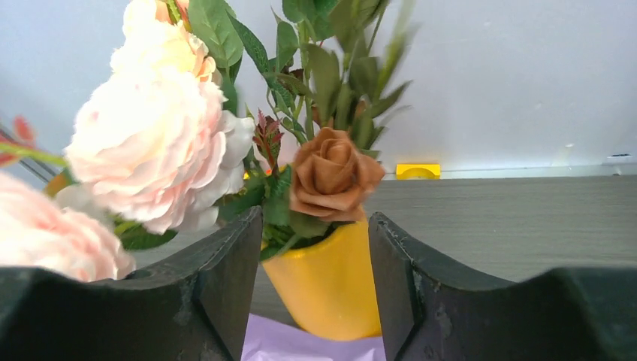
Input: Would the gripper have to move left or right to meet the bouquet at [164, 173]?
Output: Left.
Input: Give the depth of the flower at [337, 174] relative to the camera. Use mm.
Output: 174 millimetres.
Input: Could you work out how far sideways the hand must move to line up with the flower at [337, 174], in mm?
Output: 12 millimetres to the right.
